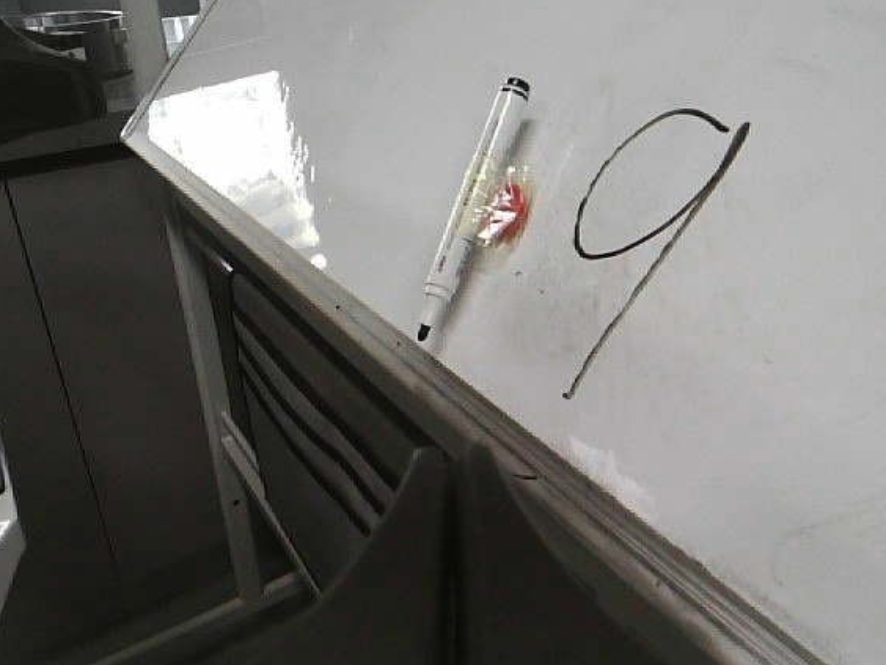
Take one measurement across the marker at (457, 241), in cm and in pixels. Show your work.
True size ≈ 13.6 cm
Opposite edges: (419, 340), (521, 79)
Size in pixels = √((521 - 419)² + (340 - 79)²) = 280 px
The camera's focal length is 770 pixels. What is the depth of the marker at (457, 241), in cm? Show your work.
Distance from the camera = focal length × true size / size in pixels = 770 × 13.6 / 280 = 37.4 cm
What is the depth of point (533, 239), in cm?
35.7
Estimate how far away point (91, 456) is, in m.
1.14
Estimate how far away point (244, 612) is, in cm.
128.0
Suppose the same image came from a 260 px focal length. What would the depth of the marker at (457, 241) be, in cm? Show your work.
Distance from the camera = focal length × true size / size in pixels = 260 × 13.6 / 280 = 12.6 cm
